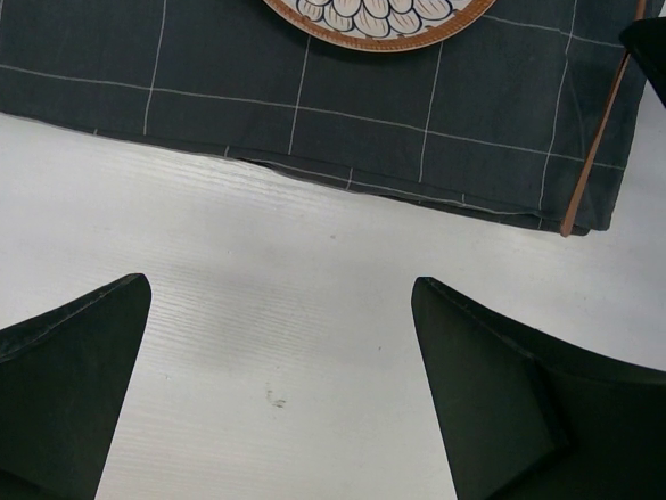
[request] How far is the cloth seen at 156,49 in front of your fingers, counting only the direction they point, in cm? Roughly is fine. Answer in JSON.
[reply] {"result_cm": 19}
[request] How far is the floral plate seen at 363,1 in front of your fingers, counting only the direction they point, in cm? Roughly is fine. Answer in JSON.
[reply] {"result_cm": 23}
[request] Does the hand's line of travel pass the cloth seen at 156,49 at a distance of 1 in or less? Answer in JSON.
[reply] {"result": false}
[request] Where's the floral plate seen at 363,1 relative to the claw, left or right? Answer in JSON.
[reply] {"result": "right"}
